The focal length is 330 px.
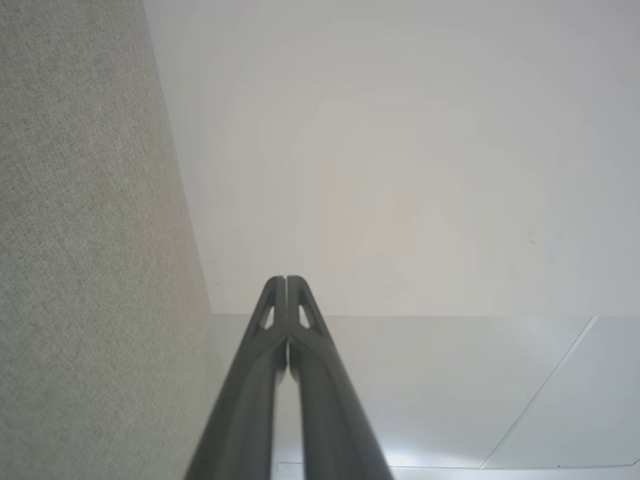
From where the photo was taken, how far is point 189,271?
1.239 feet

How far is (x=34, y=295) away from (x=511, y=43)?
0.51 metres

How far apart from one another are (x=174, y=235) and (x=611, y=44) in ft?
1.78

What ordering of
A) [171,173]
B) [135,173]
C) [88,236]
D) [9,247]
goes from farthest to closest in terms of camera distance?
[171,173] → [135,173] → [88,236] → [9,247]

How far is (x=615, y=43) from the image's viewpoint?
382 mm

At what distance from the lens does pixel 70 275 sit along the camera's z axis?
0.557 ft

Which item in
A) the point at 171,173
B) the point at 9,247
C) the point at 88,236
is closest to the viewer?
the point at 9,247

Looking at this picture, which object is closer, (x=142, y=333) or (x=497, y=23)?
(x=142, y=333)

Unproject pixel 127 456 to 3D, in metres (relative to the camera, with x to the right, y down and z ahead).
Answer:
(-0.147, 0.167, 0.236)

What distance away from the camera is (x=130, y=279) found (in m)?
0.23

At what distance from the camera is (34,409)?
148 mm

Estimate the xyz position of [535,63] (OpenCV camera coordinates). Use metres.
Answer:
(0.253, -0.209, 0.390)

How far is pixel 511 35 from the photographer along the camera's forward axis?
381mm

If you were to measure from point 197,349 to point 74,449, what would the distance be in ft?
0.74

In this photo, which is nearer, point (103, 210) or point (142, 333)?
point (103, 210)

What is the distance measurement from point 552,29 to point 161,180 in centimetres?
46.3

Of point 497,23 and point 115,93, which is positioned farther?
point 497,23

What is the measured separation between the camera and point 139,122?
0.25 meters

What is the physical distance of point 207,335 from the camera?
0.45 m

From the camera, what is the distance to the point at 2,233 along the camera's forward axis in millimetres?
127

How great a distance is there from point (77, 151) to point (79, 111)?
0.03 meters

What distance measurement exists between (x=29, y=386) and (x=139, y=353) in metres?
0.11

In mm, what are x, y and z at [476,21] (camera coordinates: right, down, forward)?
(182, -255, 379)
